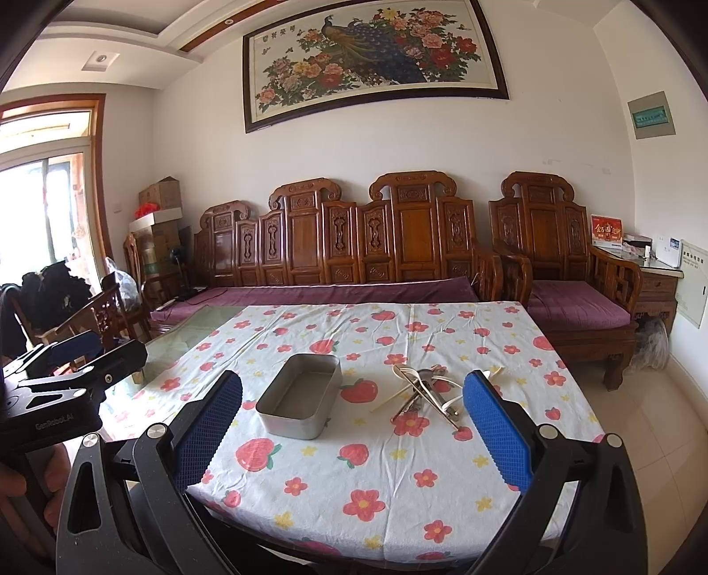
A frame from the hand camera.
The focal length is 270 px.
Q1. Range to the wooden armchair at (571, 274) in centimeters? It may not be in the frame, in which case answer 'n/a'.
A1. 125 centimetres

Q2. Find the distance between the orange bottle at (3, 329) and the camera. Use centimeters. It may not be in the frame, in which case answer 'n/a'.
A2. n/a

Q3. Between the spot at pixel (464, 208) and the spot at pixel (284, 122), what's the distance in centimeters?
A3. 131 centimetres

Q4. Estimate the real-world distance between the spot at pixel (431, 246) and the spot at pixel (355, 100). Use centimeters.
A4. 104 centimetres

